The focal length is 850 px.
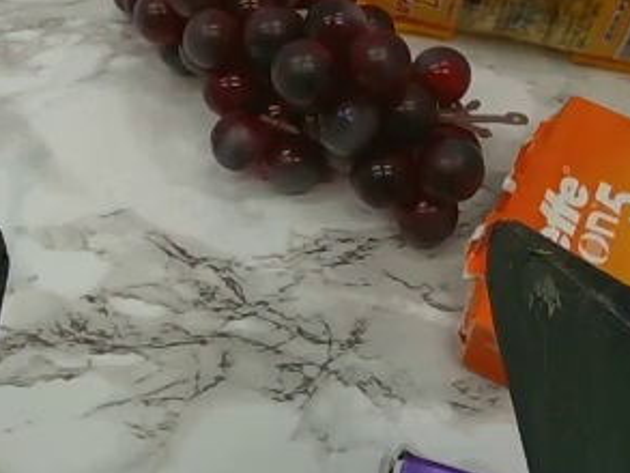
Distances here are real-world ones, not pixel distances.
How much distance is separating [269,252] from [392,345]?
0.050 metres

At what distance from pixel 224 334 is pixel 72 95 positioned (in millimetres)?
117

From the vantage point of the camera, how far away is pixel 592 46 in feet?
1.056

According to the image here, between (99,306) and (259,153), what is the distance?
7.1 cm

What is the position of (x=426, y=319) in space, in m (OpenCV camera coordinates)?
(0.035, 0.026, 0.274)

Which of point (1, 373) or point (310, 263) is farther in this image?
point (310, 263)

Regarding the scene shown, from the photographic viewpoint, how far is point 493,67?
33.2cm

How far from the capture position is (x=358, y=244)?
0.943 feet

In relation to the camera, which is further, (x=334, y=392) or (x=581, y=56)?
(x=581, y=56)

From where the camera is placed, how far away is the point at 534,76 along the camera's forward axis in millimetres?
330

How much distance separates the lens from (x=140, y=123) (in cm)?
31.1

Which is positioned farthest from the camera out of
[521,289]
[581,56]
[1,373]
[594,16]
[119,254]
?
[581,56]

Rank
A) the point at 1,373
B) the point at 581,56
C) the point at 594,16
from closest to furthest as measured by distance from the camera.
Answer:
1. the point at 1,373
2. the point at 594,16
3. the point at 581,56

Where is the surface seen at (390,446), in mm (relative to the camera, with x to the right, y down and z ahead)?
(21, 59, 252)

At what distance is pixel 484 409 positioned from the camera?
259mm

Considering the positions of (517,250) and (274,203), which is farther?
(274,203)

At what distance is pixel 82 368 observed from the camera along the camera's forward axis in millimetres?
260

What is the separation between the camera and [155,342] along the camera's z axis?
26.6cm

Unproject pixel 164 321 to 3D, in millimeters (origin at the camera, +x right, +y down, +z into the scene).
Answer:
(-48, 26, 269)

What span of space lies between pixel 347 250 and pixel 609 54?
5.22 inches

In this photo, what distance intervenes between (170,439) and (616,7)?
21.3cm

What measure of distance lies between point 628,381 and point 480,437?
0.546 feet

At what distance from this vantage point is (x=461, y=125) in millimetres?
275
